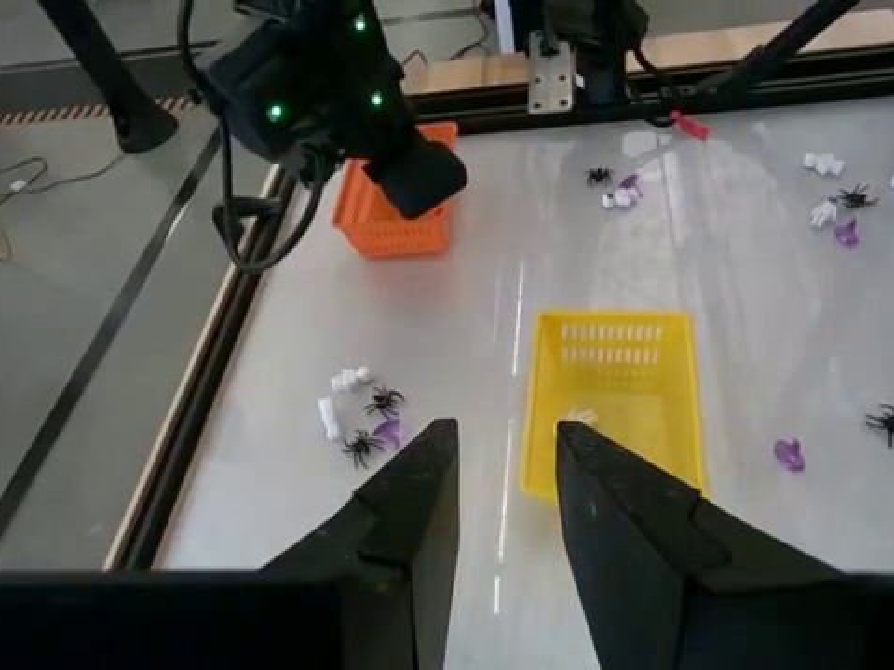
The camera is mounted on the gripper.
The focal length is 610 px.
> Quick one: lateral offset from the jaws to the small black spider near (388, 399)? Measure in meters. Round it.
0.07 meters left.
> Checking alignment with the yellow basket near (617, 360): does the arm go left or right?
Confirmed: right.
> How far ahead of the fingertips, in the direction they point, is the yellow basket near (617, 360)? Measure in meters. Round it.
I'd say 0.35 meters.
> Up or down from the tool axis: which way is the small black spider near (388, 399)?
In the tool frame, the vertical direction toward the small black spider near (388, 399) is down.
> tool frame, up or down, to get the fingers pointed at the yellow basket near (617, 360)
In the gripper's frame, the vertical direction toward the yellow basket near (617, 360) is down.
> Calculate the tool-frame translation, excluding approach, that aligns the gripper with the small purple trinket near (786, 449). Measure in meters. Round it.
It's 0.22 meters right and 0.16 meters down in the gripper's frame.
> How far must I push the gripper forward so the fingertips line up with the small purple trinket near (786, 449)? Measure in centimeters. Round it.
Roughly 28 centimeters ahead of the tips.
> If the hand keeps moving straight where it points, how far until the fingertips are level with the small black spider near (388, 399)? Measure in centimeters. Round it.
37 centimeters.
